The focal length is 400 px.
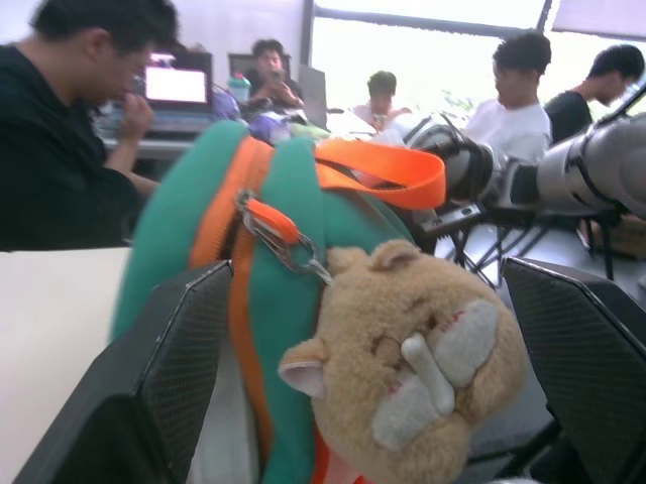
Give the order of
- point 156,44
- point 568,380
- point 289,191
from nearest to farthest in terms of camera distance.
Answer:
point 568,380
point 289,191
point 156,44

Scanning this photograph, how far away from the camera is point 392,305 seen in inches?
5.32

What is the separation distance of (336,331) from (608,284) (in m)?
0.085

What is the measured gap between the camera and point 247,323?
0.541 ft

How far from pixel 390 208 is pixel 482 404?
117mm

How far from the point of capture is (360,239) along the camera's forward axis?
18.7 cm

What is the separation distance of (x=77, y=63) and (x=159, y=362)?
0.933 meters

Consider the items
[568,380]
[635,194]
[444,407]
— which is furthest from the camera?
[635,194]

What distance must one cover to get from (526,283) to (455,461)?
2.51 inches

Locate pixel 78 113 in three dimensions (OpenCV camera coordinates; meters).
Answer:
(-0.519, -0.277, 0.837)

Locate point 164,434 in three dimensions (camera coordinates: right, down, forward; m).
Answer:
(-0.024, 0.029, 0.061)

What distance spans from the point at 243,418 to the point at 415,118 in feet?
0.933

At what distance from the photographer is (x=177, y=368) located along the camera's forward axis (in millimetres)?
66

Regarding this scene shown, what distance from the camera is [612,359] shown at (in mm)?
65

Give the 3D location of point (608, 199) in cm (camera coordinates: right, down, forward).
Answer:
(21.7, -3.4, 30.0)

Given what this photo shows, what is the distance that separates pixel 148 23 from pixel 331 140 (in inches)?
29.31

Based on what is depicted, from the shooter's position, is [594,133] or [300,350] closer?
[300,350]

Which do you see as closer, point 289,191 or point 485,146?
point 289,191

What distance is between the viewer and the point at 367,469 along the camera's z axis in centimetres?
12.6

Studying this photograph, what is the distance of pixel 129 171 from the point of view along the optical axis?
90.2cm

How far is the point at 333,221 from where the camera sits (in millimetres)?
188

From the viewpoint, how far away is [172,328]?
0.066m

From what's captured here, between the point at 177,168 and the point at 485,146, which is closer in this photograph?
the point at 177,168
